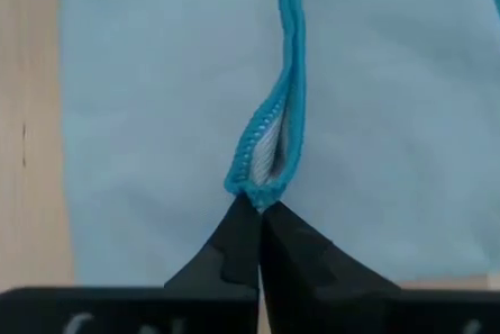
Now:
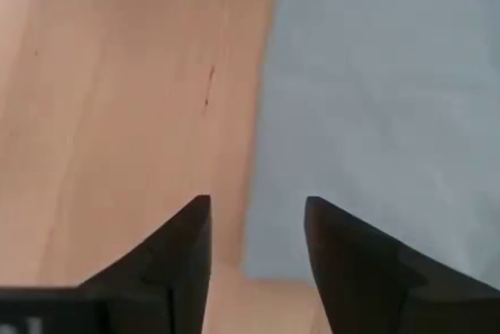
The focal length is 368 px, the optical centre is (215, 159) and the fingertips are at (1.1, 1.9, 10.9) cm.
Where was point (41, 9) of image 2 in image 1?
out of view
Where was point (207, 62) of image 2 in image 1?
[17, 122]
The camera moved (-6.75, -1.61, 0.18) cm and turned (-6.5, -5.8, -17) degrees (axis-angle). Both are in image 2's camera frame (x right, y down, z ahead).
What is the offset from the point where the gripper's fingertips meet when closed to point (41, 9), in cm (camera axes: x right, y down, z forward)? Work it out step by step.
In image 1: out of view, so can't triangulate
Depth by eye ≈ 20.7 cm
Right of the camera = (x − centre x) × depth ÷ focal length = (41 − 215) × 20.7 ÷ 368 = -9.8 cm
Down from the camera = (y − centre y) × depth ÷ focal length = (9 − 159) × 20.7 ÷ 368 = -8.4 cm
Offset = (right, down, depth) − fingertips = (-9.8, -8.4, 20.7) − (1.1, 1.9, 10.9) = (-10.9, -10.3, 9.8) cm
Would closing now pinch that exact spot? no
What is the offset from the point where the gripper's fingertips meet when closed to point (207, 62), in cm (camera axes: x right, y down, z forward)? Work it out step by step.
In image 1: (17, 122)
Lens distortion: small
With the camera's turn undone = (17, 122) rotated by (6.5, 5.8, 17) degrees = (83, 32)
Disparity in x = 83 − 207 = -124 px
Pixels from centre = 83 − 215 = -132 px
Depth = (focal length × move right − pixels from centre × move ahead) ÷ disparity = (368 × (-6.75) − (-132) × 0.18) ÷ (-124) = (-2484 − (-23.76)) ÷ (-124) = -2460.24 ÷ (-124) = 19.8 cm
Right of the camera = (x − centre x) × depth ÷ focal length = (207 − 215) × 19.8 ÷ 368 = -0.4 cm
Down from the camera = (y − centre y) × depth ÷ focal length = (62 − 159) × 19.8 ÷ 368 = -5.2 cm
Offset = (right, down, depth) − fingertips = (-0.4, -5.2, 19.8) − (1.1, 1.9, 10.9) = (-1.5, -7.1, 8.9) cm
Would closing now pinch that exact spot? no
